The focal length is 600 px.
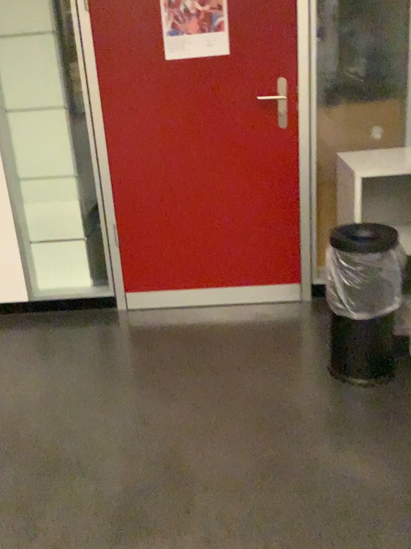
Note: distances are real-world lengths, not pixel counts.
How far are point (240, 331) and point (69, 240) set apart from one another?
3.43 ft

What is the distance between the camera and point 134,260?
3.12 meters

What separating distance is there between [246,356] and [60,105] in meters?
1.53

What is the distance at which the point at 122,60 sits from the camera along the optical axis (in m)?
2.75

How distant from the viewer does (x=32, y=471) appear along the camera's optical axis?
6.83 ft

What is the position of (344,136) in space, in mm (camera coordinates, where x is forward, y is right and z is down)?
(2972, 691, -683)

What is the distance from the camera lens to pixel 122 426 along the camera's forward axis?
7.49 ft

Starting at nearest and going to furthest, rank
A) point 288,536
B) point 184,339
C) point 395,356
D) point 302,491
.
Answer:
point 288,536
point 302,491
point 395,356
point 184,339

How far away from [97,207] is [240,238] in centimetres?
76

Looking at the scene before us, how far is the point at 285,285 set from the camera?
124 inches

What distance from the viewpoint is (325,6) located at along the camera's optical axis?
2730mm

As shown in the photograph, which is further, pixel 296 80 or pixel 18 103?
pixel 18 103

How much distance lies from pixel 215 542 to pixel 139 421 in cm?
65

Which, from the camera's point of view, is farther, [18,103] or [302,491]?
[18,103]

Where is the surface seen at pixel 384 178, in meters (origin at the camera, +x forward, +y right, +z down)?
(2.96, 0.88, -0.47)

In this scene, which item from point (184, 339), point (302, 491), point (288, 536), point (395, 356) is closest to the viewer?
point (288, 536)

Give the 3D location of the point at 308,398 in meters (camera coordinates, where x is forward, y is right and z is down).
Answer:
(2.37, 0.40, 0.48)

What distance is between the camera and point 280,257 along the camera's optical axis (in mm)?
3104

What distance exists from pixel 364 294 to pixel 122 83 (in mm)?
1475

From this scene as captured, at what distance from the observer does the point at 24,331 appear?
3.08 m

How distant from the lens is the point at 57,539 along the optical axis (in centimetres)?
180

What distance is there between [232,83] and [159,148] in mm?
466
